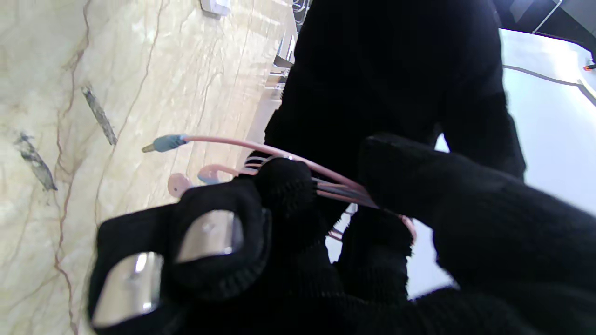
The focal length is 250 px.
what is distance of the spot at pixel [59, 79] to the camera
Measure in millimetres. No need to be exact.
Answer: 152
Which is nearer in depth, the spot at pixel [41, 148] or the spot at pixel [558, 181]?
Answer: spot at pixel [41, 148]
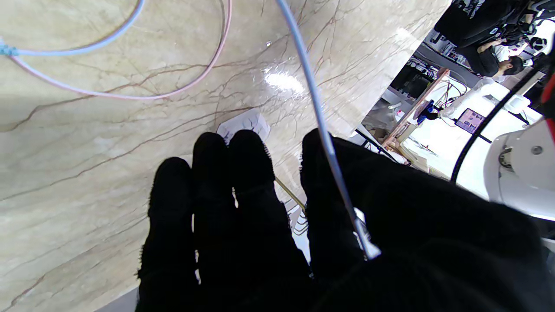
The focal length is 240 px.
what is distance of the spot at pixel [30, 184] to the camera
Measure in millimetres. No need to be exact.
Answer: 169
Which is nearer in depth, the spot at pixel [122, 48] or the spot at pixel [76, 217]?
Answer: spot at pixel [122, 48]
